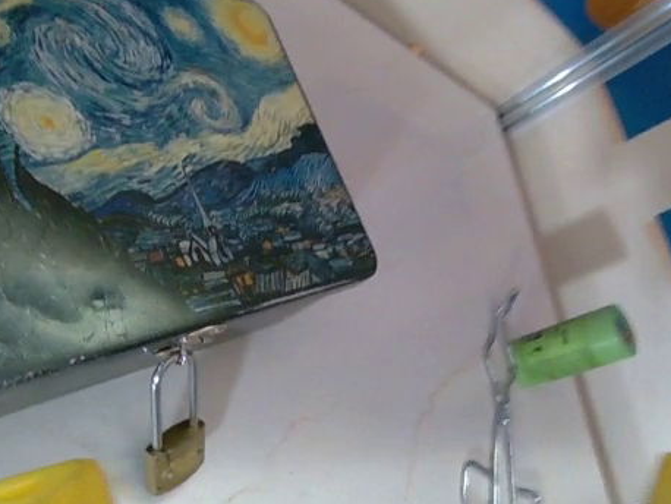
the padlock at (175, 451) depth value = 0.262 m
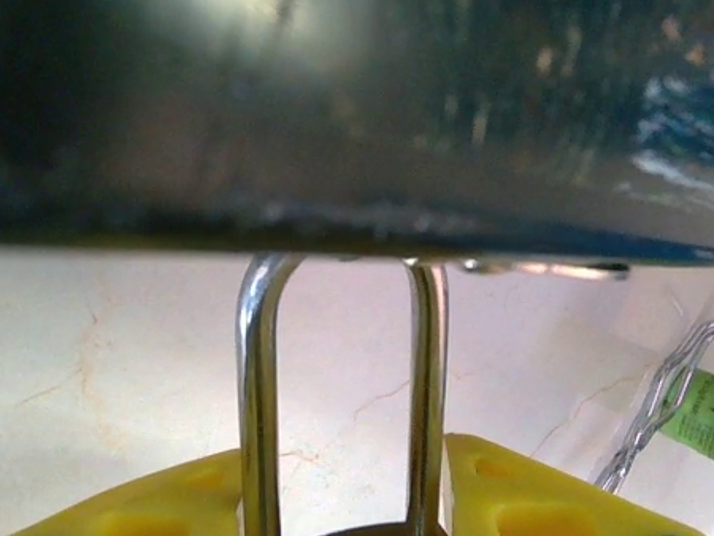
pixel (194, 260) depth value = 0.119 m
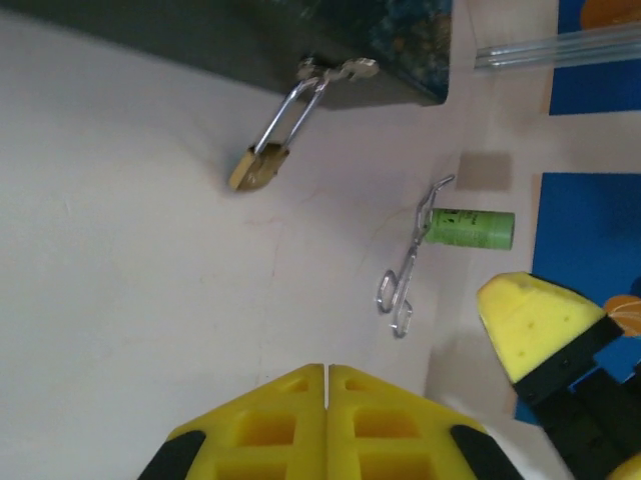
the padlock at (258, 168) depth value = 0.206 m
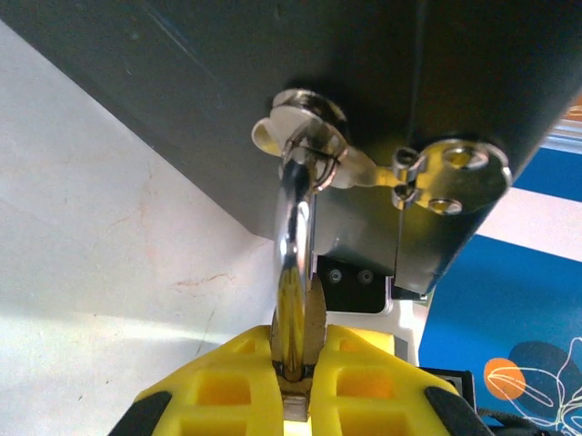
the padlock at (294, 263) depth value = 0.066 m
